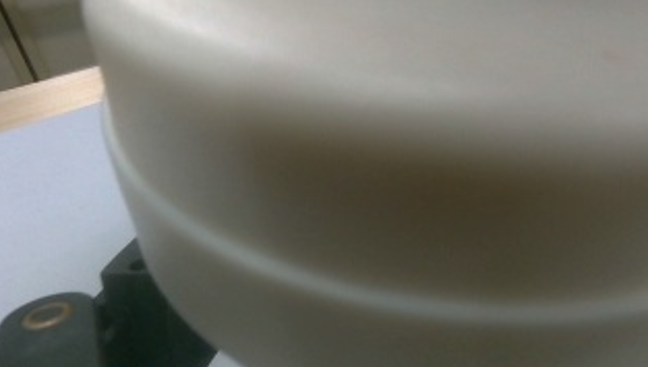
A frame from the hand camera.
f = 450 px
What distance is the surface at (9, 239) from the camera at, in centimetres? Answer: Its depth is about 18.2 cm.
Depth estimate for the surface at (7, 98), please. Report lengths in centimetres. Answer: The depth is 31.6 cm.
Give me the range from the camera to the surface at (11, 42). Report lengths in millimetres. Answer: Somewhere near 1184 mm.
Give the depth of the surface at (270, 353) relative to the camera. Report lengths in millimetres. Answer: Somewhere near 62 mm.
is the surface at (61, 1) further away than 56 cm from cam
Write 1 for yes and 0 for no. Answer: 1
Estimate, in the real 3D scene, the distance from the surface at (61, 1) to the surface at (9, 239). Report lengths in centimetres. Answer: I get 127.2 cm.
